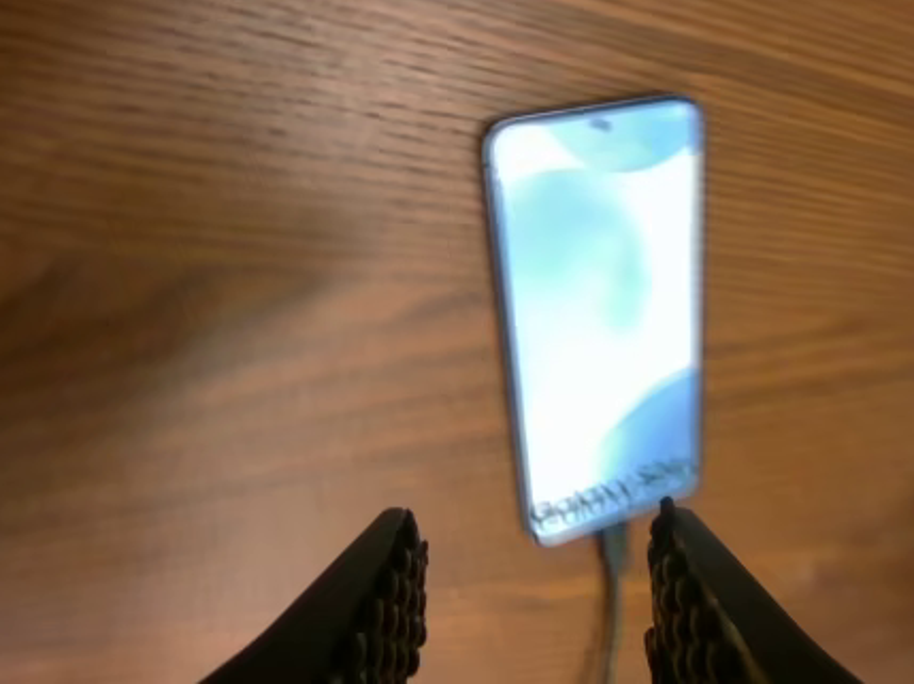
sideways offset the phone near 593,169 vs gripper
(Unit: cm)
Roughly 2.4cm right for the phone near 593,169.
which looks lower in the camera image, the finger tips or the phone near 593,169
The finger tips are lower in the camera image.
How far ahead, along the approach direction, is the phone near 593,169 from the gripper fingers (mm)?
That'd be 140mm.
